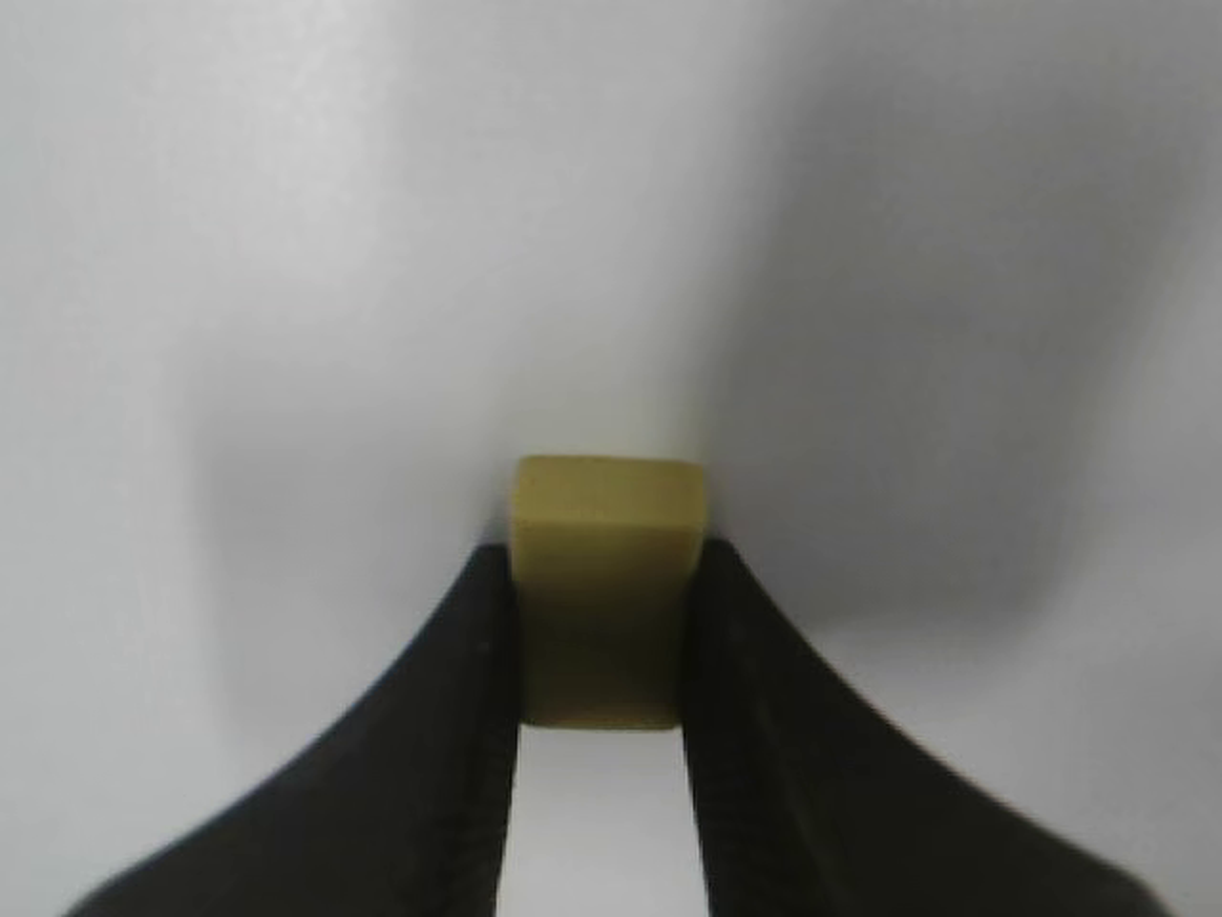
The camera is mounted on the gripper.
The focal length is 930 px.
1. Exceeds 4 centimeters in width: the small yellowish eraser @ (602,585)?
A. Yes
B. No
B. No
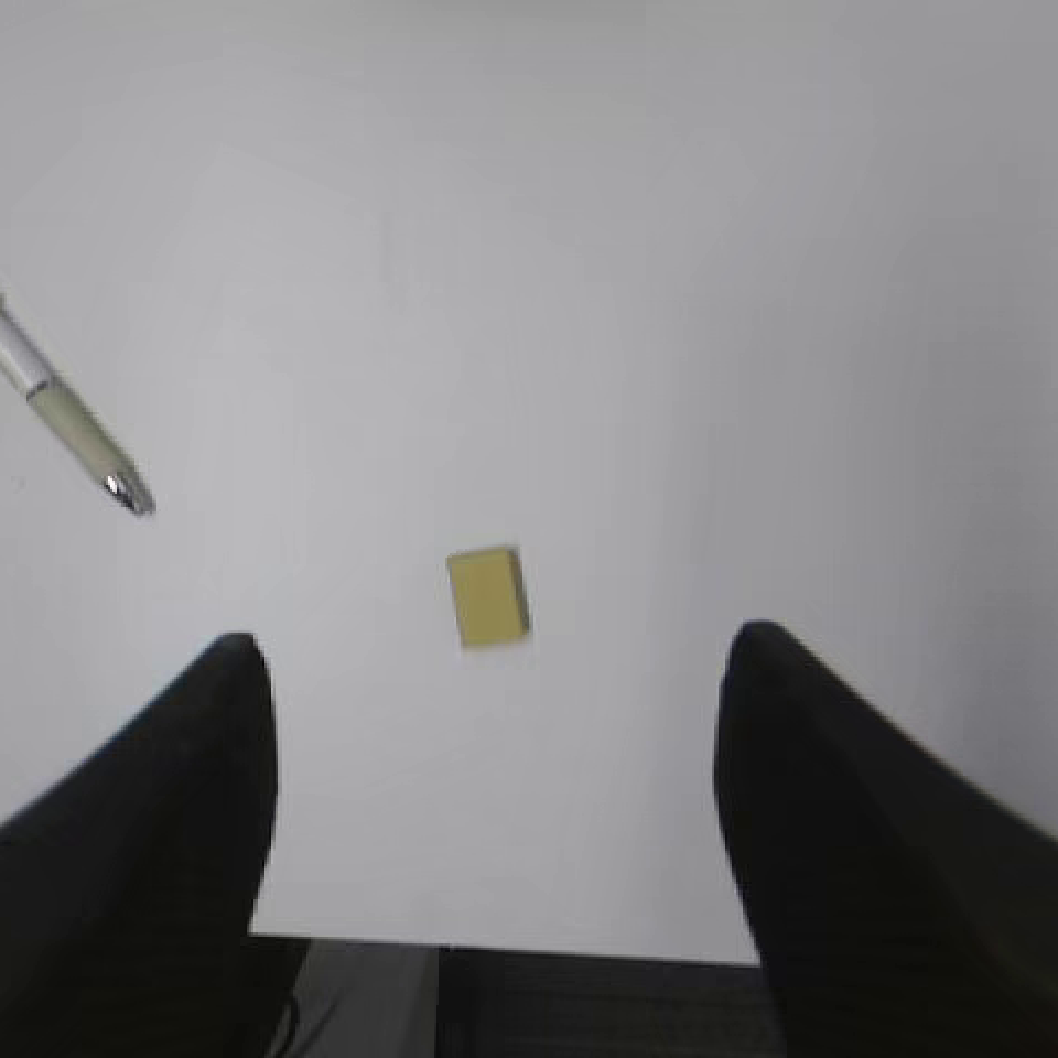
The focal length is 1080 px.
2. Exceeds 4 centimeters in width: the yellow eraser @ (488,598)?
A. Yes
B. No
B. No
